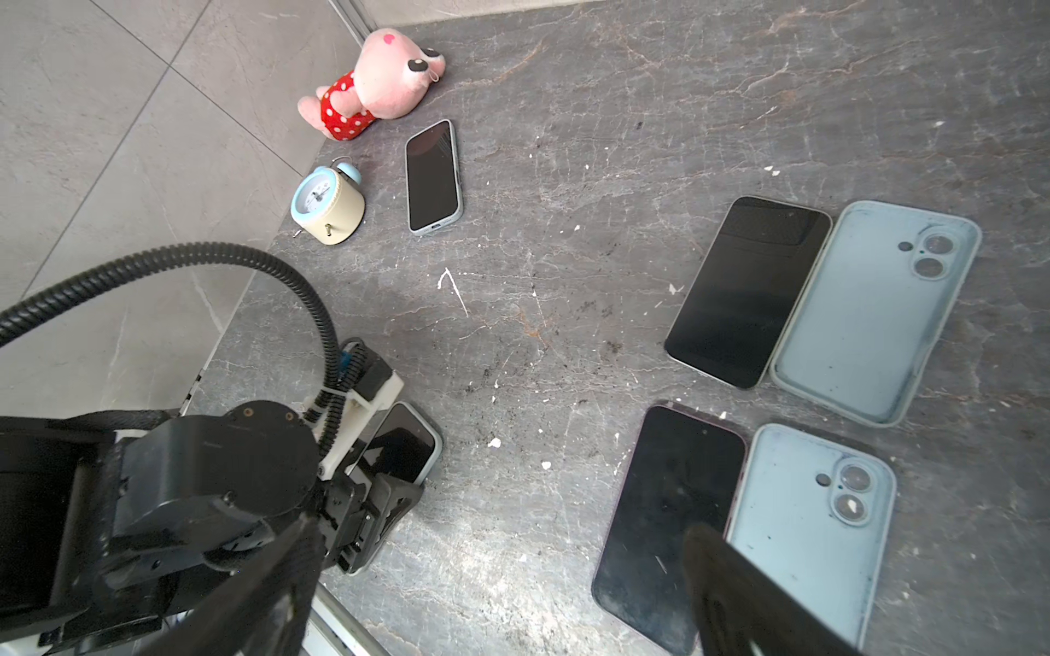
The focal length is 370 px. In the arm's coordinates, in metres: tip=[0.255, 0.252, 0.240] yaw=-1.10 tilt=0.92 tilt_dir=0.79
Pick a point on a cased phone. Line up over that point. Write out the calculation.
Cased phone: at (406, 443)
Going straight down, the gripper lands at: (608, 503)
Offset right in the picture ≈ -0.192 m
Offset up in the picture ≈ 0.051 m
Picture right, in the arm's axes = (cos(yaw), sin(yaw)) = (cos(-1.10), sin(-1.10)) = (0.454, -0.891)
Picture up, in the arm's axes = (-sin(yaw), cos(yaw)) = (0.891, 0.454)
Move = offset right · picture right + offset up · picture up = -0.192 · (0.454, -0.891) + 0.051 · (0.891, 0.454) = (-0.042, 0.194) m
Goal = tip + move = (0.255, 0.252) + (-0.042, 0.194) = (0.213, 0.446) m
Length of the move = √((-0.042)² + 0.194²) = 0.198 m
Lined up to begin with (within 0.02 m)? 0.198 ≥ 0.02, so no
